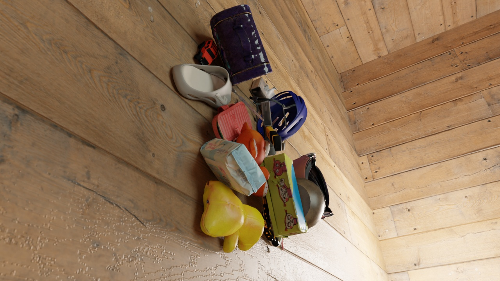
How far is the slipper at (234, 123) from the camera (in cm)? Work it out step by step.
Opposite edges: (212, 123), (251, 123)
Real size across the view ≈ 11.0 cm
Size in the image = 251 − 212 = 39 px
Focal length ≈ 360 px
Depth = focal length × real size ÷ size in the image = 360 × 11.0 ÷ 39 = 101.5 cm
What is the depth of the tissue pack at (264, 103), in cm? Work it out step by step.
Opposite edges: (253, 81), (272, 125)
Real size across the view ≈ 18.4 cm
Size in the image = √((272 − 253)² + (125 − 81)²) = 48 px
Depth = focal length × real size ÷ size in the image = 360 × 18.4 ÷ 48 = 138.0 cm
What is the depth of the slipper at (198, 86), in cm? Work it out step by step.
Opposite edges: (175, 85), (231, 85)
Real size across the view ≈ 15.2 cm
Size in the image = 231 − 175 = 56 px
Depth = focal length × real size ÷ size in the image = 360 × 15.2 ÷ 56 = 97.7 cm
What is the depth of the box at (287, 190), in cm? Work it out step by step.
Opposite edges: (273, 155), (291, 235)
Real size across the view ≈ 23.1 cm
Size in the image = √((291 − 273)² + (235 − 155)²) = 82 px
Depth = focal length × real size ÷ size in the image = 360 × 23.1 ÷ 82 = 101.4 cm
